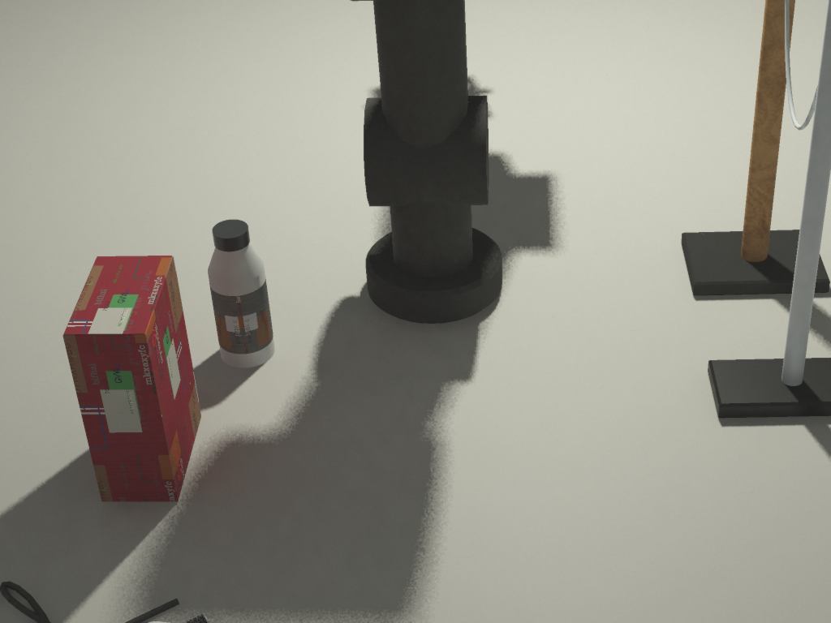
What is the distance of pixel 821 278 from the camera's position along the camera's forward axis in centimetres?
128.1

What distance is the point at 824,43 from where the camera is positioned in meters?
0.994

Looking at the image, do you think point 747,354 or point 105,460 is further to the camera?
point 747,354

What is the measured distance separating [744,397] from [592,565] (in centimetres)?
21.6

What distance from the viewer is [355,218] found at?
4.706ft

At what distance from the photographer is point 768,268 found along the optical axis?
51.11 inches

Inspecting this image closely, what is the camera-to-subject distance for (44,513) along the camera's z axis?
1.099 metres

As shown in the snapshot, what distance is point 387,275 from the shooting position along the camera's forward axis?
1.284 meters

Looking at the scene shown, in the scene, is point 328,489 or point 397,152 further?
point 397,152

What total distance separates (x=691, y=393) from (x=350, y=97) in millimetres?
645

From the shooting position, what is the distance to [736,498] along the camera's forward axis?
107.6cm

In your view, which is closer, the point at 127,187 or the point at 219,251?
the point at 219,251

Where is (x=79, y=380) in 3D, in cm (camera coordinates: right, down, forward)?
(-24.3, 5.0, 103.8)

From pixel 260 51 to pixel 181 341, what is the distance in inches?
29.10

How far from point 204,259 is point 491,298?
0.291 metres

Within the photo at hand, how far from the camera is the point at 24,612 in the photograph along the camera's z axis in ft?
3.316

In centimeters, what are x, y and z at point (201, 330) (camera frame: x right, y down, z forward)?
(-19.2, 1.7, 128.8)

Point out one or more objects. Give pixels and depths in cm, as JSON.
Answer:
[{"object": "bottle", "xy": [239, 297], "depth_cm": 119.7}]
